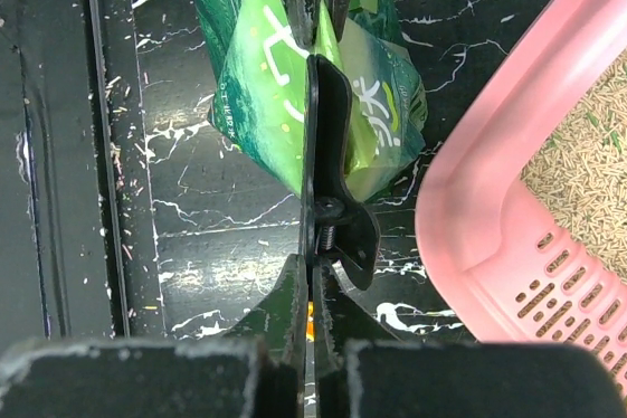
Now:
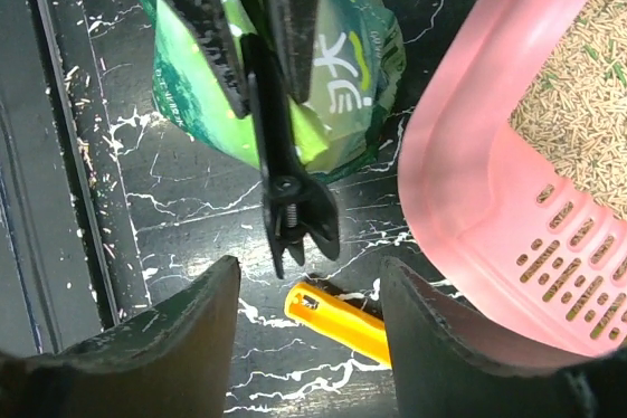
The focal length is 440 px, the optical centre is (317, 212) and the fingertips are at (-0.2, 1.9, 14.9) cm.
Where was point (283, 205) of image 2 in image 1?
[323, 226]
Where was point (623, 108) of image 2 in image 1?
[616, 172]
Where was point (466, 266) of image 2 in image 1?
[470, 298]
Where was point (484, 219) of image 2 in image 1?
[490, 257]
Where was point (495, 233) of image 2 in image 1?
[499, 270]
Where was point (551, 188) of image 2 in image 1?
[550, 236]
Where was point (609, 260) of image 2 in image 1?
[597, 306]
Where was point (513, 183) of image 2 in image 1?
[518, 228]
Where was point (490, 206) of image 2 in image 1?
[497, 245]
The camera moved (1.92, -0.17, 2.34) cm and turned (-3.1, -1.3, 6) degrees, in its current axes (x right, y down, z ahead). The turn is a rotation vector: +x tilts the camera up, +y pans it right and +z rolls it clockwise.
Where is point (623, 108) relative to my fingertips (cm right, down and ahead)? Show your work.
Match in image 1: (616, 172)
Lens distortion: small
Without the rotation = (616, 172) rotated by (3.1, 1.3, -6) degrees = (626, 115)
Shift in y = 115 - 108 = 7 px, too small to triangulate
Estimated depth ≈ 25.4 cm
Right of the camera ≈ 17.9 cm
Down from the camera ≈ -6.1 cm
From the fingertips = (right, down, depth) - fingertips = (17.9, -6.1, 25.4) - (-0.2, 1.9, 14.9) = (18.1, -8.0, 10.5) cm
Would closing now pinch that exact spot? no
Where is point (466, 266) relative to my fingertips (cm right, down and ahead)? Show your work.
Match in image 1: (470, 298)
Lens distortion: small
Without the rotation = (470, 298) rotated by (3.1, 1.3, -6) degrees = (487, 257)
Shift in x = 487 - 466 = 21 px
Pixels from centre = 487 - 317 = 170 px
Depth = (focal length × move right - pixels from centre × move ahead) / shift = (440 × 1.92 - 170 × 2.34) / 21 = (844.8 - 397.8) / 21 = 447 / 21 = 21.3 cm
Right of the camera = (x - centre x) × depth / focal length = (466 - 317) × 21.3 / 440 = 7.2 cm
Down from the camera = (y - centre y) × depth / focal length = (266 - 212) × 21.3 / 440 = 2.6 cm
From the fingertips = (right, down, depth) - fingertips = (7.2, 2.6, 21.3) - (-0.2, 1.9, 14.9) = (7.4, 0.7, 6.4) cm
Would closing now pinch that exact spot? no
